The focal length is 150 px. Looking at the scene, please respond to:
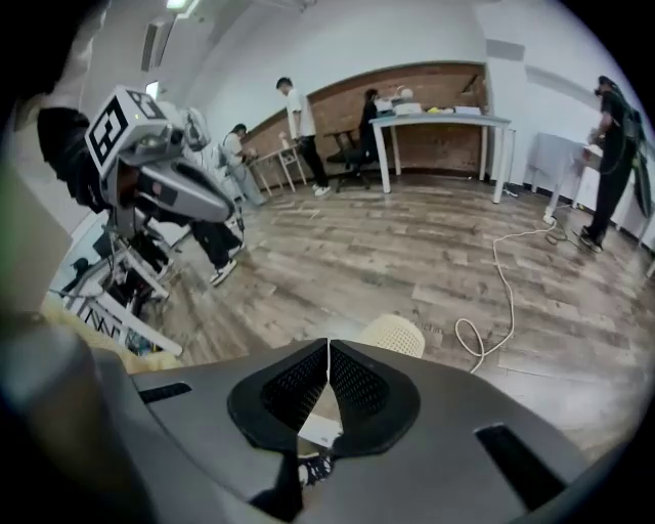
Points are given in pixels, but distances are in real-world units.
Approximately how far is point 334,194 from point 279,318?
1.57 meters

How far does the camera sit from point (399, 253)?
0.85m

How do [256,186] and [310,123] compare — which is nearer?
[310,123]

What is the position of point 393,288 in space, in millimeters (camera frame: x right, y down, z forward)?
(310, 126, 702)

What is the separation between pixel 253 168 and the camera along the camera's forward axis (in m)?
2.65

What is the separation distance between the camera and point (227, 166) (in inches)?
71.52

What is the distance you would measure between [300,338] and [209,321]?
68.3 centimetres

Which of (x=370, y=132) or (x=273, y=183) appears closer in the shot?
(x=370, y=132)

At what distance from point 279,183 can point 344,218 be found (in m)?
2.21

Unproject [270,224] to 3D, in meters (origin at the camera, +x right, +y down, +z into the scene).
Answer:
(-0.653, -0.418, 1.643)

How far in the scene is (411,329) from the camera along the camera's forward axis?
396 mm

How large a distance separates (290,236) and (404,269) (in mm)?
955

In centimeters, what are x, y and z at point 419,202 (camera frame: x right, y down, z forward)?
(80.8, -53.5, 121.4)

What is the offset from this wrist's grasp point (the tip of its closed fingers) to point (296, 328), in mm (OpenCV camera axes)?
(-145, 257, 573)

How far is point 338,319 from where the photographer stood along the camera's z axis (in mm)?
661

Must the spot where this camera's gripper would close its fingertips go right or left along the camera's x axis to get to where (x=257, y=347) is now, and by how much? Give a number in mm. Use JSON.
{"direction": "left", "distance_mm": 335}

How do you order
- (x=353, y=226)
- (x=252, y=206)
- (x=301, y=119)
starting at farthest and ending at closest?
(x=252, y=206), (x=301, y=119), (x=353, y=226)

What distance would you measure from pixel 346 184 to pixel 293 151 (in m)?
1.08

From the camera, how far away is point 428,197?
1.25m

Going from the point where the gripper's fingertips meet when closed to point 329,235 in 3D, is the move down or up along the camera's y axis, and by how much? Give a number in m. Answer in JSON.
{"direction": "up", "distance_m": 0.252}

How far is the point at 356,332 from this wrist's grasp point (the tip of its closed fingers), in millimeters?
560

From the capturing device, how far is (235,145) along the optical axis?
5.485ft

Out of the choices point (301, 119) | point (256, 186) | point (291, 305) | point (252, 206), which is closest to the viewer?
point (291, 305)

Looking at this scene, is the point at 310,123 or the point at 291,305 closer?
the point at 291,305

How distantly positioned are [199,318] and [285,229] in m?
1.05

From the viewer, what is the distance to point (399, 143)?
62.06 inches

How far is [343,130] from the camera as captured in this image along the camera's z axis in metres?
1.72
